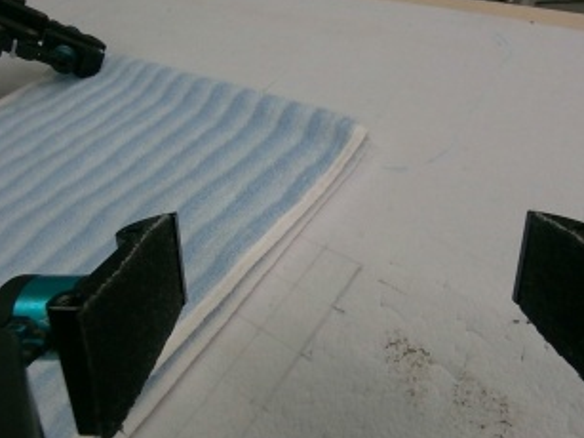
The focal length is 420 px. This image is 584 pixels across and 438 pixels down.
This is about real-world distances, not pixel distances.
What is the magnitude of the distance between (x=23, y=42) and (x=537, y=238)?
0.355m

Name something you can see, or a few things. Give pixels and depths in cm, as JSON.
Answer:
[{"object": "towel", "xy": [92, 170], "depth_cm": 25.4}]

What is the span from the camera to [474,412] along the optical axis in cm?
13.7

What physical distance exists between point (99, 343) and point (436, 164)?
19.3 centimetres

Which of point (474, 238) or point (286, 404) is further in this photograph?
point (474, 238)

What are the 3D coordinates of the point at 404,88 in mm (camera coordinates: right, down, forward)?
(74, -86, 270)

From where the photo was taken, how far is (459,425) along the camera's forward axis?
0.135 meters

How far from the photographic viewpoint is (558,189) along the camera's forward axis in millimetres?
197

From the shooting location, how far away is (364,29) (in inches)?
13.12

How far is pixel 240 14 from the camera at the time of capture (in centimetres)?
38.6

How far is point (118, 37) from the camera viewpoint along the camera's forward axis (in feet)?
1.266

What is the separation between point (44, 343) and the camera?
6.8cm

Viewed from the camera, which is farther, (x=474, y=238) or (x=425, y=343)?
(x=474, y=238)

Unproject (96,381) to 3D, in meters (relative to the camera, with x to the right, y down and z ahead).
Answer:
(-0.031, 0.026, 0.067)

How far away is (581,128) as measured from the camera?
223 mm

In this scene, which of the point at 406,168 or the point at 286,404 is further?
the point at 406,168

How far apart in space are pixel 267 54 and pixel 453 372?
269 mm
